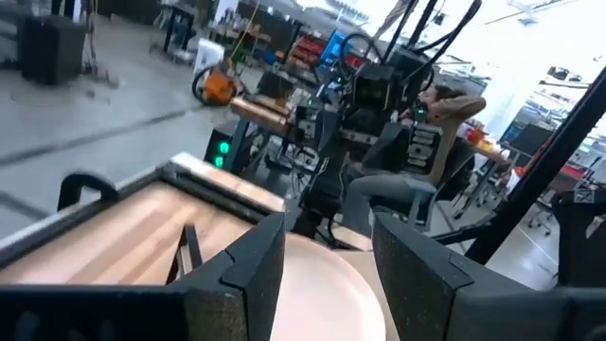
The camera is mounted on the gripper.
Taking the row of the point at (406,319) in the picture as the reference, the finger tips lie above it.
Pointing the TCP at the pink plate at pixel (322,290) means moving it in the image down.
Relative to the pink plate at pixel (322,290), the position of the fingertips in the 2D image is higher.
